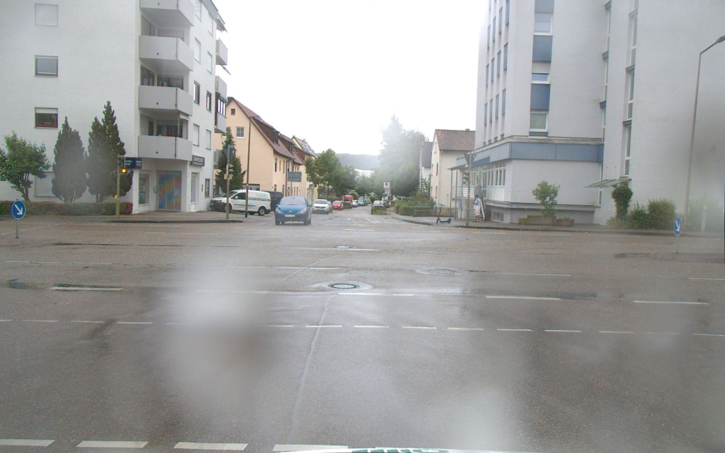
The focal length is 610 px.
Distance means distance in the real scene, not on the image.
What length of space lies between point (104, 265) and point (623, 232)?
23010mm

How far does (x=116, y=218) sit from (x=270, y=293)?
855 inches

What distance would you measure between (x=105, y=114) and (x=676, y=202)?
1217 inches

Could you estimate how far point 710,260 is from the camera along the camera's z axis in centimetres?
1898

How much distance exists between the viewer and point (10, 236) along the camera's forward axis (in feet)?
74.8

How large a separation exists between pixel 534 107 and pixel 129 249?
26.2 metres

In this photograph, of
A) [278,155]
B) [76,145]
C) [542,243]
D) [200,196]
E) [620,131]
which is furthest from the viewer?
[278,155]

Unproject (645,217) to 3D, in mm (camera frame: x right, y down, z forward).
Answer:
(13747, -247, 30278)

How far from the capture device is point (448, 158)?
7424 centimetres

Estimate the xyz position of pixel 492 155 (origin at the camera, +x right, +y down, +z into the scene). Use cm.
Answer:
(869, -448, 4268)

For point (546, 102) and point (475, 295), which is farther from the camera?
point (546, 102)

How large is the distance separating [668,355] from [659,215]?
25089mm

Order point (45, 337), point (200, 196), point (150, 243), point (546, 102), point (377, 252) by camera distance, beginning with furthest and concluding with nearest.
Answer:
point (200, 196) → point (546, 102) → point (150, 243) → point (377, 252) → point (45, 337)

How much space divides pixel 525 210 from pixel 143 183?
79.2ft

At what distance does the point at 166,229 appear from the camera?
26.5 m

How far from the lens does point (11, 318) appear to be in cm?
931

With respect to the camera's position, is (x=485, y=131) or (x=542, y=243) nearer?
(x=542, y=243)

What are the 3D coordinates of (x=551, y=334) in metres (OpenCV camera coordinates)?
(2.57, 1.49, 8.54)

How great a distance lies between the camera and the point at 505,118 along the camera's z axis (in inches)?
1587

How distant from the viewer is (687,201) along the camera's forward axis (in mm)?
29568

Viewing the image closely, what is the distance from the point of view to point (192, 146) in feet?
129

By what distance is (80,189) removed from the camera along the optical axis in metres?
31.8

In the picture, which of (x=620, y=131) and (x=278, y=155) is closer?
(x=620, y=131)
